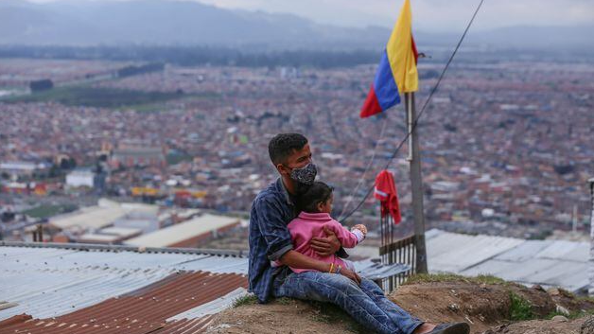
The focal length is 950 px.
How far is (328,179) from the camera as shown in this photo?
37.0 m

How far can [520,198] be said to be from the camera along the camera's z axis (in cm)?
3592

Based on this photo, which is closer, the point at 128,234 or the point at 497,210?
the point at 128,234

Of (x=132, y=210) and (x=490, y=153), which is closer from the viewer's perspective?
(x=132, y=210)

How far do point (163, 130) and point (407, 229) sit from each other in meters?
30.7

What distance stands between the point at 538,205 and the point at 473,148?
1523cm

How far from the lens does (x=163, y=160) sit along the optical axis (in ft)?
152

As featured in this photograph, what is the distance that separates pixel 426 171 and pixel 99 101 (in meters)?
33.5

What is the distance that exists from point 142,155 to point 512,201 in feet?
64.0

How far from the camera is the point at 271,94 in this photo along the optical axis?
247 feet

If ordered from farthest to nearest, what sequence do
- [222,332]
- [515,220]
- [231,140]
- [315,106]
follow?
[315,106] → [231,140] → [515,220] → [222,332]

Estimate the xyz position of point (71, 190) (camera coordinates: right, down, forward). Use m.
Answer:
(-9.19, 0.96, 38.83)

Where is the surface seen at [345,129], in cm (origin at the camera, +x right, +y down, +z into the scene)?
(287, -223, 5612)

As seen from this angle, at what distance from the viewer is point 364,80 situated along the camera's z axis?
261 feet

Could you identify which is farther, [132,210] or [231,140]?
[231,140]

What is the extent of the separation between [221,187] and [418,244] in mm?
29211

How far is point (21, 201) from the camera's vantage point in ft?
118

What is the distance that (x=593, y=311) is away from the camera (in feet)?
22.8

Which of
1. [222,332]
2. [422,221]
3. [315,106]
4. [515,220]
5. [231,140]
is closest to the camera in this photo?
[222,332]

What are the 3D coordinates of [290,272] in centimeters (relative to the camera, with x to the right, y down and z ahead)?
(-3, 54, 485)

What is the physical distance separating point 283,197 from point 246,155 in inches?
1680

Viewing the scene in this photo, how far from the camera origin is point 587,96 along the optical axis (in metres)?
61.3

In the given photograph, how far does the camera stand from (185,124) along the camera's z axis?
2321 inches
